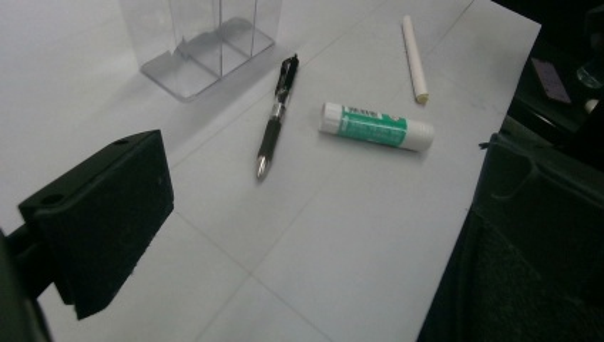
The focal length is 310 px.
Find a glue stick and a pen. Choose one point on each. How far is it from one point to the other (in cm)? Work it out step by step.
Glue stick: at (365, 124), depth ≈ 25.3 cm
Pen: at (289, 63), depth ≈ 29.5 cm
Difference across the image ≈ 9.1 cm
Depth difference = 29.5 − 25.3 = 4.2 cm
Straight-line distance = √(difference across the image² + depth difference²) = √(9.1² + 4.2²) = 10.0 cm
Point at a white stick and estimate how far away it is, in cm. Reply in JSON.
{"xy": [416, 67], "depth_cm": 33.0}
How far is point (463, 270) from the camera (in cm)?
23.7
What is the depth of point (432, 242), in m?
0.232
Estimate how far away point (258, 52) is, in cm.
30.6
